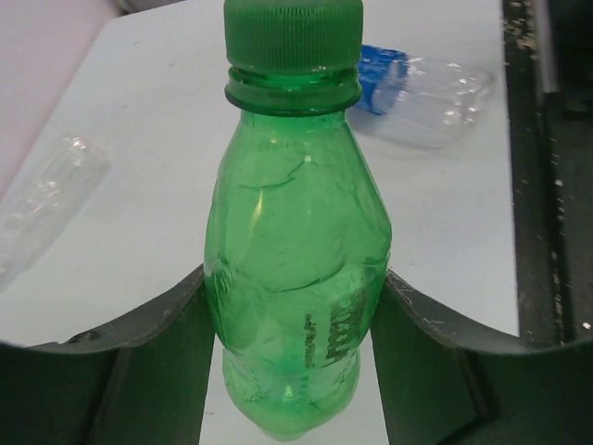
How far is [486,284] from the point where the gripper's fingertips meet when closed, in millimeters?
203

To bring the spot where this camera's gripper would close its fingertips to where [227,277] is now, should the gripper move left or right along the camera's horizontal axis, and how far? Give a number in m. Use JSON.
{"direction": "left", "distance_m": 0.017}

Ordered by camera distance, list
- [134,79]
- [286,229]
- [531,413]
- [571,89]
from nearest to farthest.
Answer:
1. [531,413]
2. [286,229]
3. [571,89]
4. [134,79]

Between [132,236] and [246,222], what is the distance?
392 millimetres

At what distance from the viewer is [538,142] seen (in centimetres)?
32.6

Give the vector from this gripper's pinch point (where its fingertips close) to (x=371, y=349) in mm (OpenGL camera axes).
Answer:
(59, -82, -140)

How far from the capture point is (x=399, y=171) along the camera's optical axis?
35.3cm

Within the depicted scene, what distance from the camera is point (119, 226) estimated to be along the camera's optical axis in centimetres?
44.7

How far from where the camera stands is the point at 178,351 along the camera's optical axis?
0.09 m

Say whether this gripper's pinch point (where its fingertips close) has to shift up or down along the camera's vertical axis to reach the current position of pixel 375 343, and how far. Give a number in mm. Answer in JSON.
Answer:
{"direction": "down", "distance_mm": 25}

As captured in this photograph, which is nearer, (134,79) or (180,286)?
(180,286)

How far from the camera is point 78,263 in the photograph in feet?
1.45

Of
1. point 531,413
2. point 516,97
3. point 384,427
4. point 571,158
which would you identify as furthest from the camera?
point 516,97

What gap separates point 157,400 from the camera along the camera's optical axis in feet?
0.26

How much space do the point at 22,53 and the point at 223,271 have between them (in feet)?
2.38

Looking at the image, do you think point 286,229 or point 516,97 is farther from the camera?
point 516,97

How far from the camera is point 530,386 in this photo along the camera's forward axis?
5.0 centimetres

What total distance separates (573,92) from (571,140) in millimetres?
54

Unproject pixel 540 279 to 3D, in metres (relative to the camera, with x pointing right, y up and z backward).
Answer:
(0.183, -0.041, -0.273)

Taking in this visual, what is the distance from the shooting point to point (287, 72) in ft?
0.23

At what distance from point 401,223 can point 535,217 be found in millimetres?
107

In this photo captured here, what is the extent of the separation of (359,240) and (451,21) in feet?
1.42

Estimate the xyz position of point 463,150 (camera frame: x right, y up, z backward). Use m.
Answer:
(0.155, 0.071, -0.341)

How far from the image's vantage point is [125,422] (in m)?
0.07

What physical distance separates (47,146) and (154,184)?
26.9 centimetres

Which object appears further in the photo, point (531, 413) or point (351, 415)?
point (351, 415)

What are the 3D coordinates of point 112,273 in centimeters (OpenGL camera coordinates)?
(-21.7, -5.5, -41.7)
